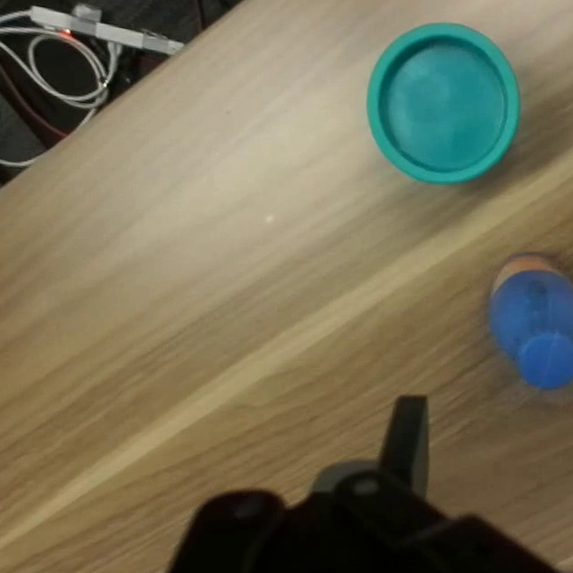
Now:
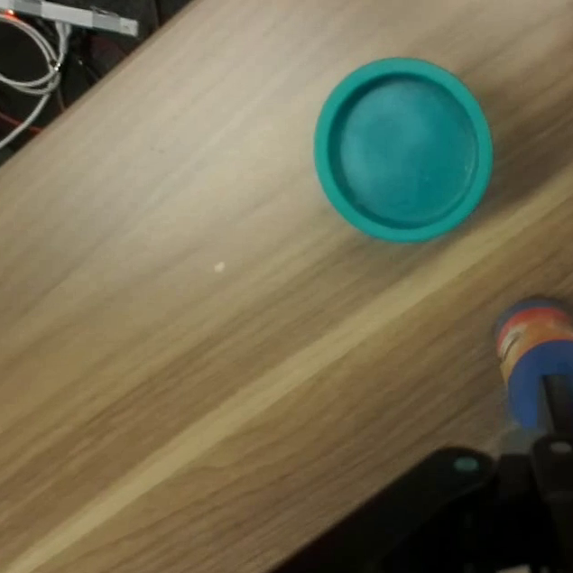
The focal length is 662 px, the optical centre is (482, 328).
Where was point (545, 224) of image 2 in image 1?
[562, 191]
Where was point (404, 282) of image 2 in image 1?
[434, 240]
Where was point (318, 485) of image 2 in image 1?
[345, 428]
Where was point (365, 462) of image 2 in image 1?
[389, 407]
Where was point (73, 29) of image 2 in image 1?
[124, 49]
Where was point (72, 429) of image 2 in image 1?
[126, 364]
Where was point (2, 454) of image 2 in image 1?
[61, 385]
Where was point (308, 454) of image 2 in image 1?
[337, 397]
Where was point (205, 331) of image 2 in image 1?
[252, 277]
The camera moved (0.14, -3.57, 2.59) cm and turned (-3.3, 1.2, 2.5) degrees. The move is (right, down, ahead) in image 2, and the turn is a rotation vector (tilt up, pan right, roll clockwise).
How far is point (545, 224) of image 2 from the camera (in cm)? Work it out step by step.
In image 1: (562, 191)
Lens distortion: small
Without the rotation = (562, 191) rotated by (3.3, -1.2, -2.5) degrees = (542, 148)
Shift in y = 148 - 224 = -76 px
Pixels from centre = 148 - 328 = -180 px
Depth = (focal length * move down - pixels from centre * move ahead) / shift = (662 * (-3.57) - (-180) * 2.59) / (-76) = (-2363.34 - (-466.2)) / (-76) = -1897.14 / (-76) = 25.0 cm
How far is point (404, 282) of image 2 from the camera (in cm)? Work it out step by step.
In image 1: (434, 240)
Lens distortion: small
Without the rotation = (434, 240) rotated by (3.3, -1.2, -2.5) degrees = (415, 203)
Shift in y = 203 - 282 = -79 px
Pixels from centre = 203 - 328 = -125 px
Depth = (focal length * move down - pixels from centre * move ahead) / shift = (662 * (-3.57) - (-125) * 2.59) / (-79) = (-2363.34 - (-323.75)) / (-79) = -2039.59 / (-79) = 25.8 cm
